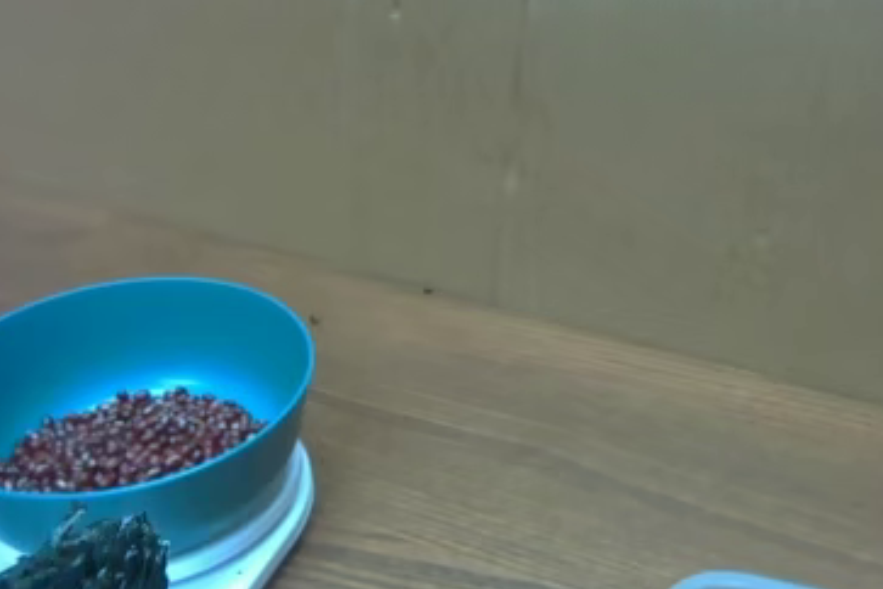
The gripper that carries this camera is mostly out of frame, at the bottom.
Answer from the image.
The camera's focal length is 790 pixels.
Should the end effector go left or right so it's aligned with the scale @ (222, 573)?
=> The answer is left.
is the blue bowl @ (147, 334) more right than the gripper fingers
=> no
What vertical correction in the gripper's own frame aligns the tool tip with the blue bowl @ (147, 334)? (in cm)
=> It's 14 cm down.
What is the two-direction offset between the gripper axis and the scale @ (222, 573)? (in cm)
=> Move the gripper 16 cm left and 21 cm down.
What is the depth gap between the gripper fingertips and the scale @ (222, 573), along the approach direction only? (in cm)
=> Estimated 21 cm.
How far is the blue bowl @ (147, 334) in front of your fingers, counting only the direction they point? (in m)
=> Approximately 0.31 m.
